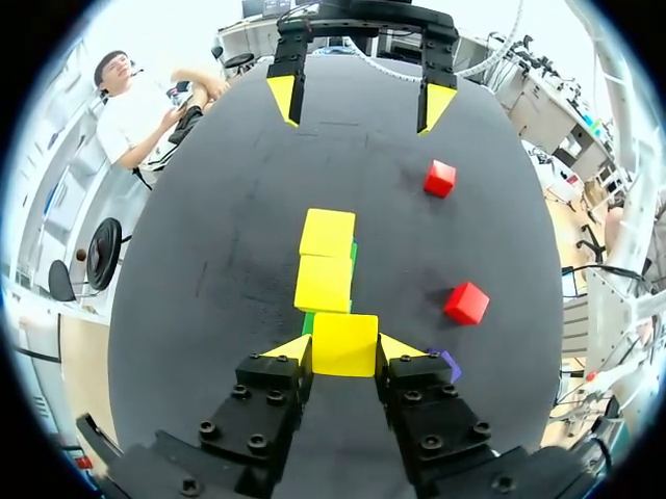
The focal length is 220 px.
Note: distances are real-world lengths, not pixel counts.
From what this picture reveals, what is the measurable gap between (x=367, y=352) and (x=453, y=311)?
129 mm

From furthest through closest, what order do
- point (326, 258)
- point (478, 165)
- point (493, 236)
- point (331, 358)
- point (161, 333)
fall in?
1. point (478, 165)
2. point (493, 236)
3. point (161, 333)
4. point (326, 258)
5. point (331, 358)

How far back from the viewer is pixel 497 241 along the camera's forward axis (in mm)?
231

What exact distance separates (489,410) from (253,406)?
0.849 feet

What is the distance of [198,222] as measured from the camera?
23.4 centimetres

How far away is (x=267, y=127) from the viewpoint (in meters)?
0.293

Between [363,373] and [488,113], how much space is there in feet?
1.811

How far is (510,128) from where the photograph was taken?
0.328 meters

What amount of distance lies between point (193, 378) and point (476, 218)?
388 mm

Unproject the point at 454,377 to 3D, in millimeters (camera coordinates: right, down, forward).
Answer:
(98, 109, 154)

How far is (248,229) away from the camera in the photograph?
0.759 ft

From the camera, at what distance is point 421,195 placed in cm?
24.9

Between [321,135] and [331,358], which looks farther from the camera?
[321,135]

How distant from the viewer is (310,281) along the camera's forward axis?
12.3 cm

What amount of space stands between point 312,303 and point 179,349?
0.648 feet

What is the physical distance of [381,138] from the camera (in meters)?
0.283

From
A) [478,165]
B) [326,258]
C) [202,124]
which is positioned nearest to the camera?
[326,258]

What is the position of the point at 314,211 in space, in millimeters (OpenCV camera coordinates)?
(-18, -28, 138)

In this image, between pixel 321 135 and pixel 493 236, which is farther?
pixel 321 135

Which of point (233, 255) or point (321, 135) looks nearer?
point (233, 255)

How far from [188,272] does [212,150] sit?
204 millimetres

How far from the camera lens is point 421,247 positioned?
0.226m

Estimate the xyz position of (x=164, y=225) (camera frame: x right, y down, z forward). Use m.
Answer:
(-0.253, -0.042, 0.233)
